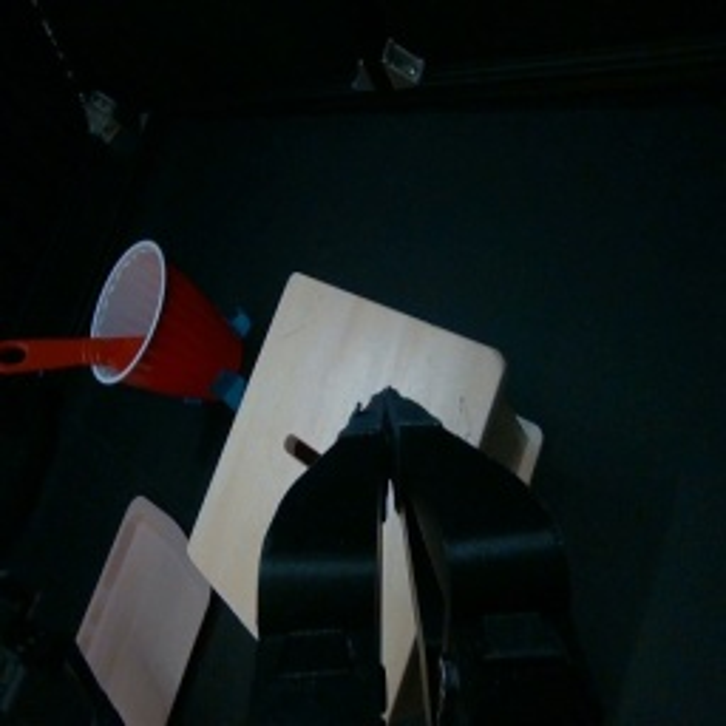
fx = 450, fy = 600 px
what is distance of the spot at pixel column 418, row 199 to the camera
A. 79cm
B. 45cm
C. 250cm
D. 141cm
B
What's the 3D distance the spot at pixel column 219, row 653 to the spot at pixel column 401, row 134?
A. 29cm
B. 44cm
C. 19cm
D. 66cm
B
What distance separates the spot at pixel column 165, row 279 from the camera?
A. 40cm
B. 64cm
C. 25cm
A
Check whether the distance from the camera to the spot at pixel column 146, row 506 exceeds 98cm.
A. No
B. Yes
A
